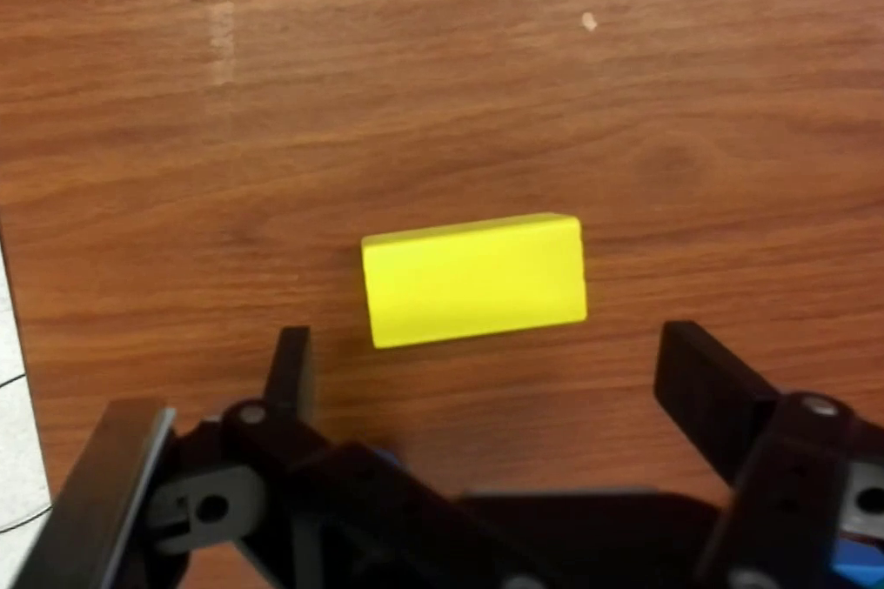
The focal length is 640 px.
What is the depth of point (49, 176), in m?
0.209
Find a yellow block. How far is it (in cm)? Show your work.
Position in the image: (482, 277)
Endpoints: (367, 293), (582, 264)
Size in pixels = √((582 - 367)² + (293 - 264)²) = 217 px
Actual size ≈ 5.9 cm
Depth = focal length · actual size / size in pixels = 640 · 5.9 / 217 = 17.4 cm
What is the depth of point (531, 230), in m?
0.173
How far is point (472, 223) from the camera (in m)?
0.207
